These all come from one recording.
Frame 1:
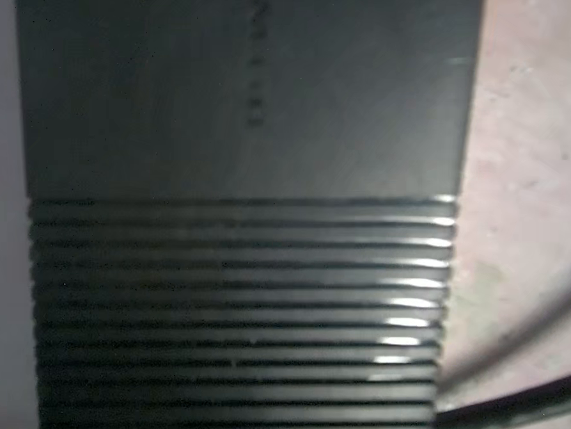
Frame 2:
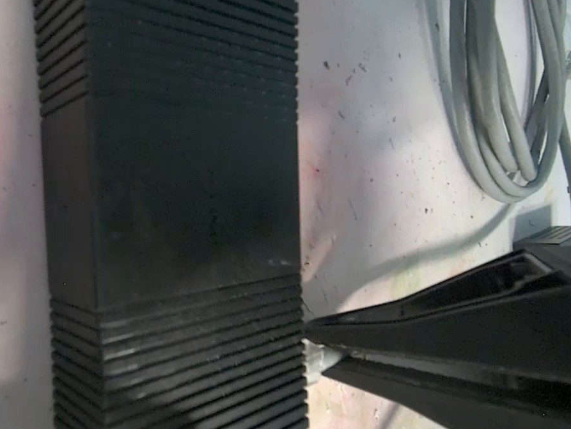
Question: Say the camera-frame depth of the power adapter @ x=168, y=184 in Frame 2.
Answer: Approximately 9.3cm.

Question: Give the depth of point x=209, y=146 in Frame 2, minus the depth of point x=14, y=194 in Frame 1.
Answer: 2.5cm.

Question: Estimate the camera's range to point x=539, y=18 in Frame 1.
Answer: Approximately 10.3cm.

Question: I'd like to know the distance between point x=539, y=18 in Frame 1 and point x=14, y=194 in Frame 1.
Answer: Approximately 10.9cm.

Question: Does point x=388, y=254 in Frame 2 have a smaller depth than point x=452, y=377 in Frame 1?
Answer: No.

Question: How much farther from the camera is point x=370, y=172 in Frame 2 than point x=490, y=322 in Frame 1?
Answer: 10.0cm.

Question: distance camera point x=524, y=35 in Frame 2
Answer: Approximately 37.9cm.

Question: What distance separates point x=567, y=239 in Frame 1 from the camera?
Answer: Approximately 11.4cm.

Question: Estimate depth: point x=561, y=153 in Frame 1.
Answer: Approximately 11.0cm.

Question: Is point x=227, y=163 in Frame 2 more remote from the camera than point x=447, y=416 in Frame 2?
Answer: No.

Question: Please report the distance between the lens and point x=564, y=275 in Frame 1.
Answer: Approximately 11.6cm.

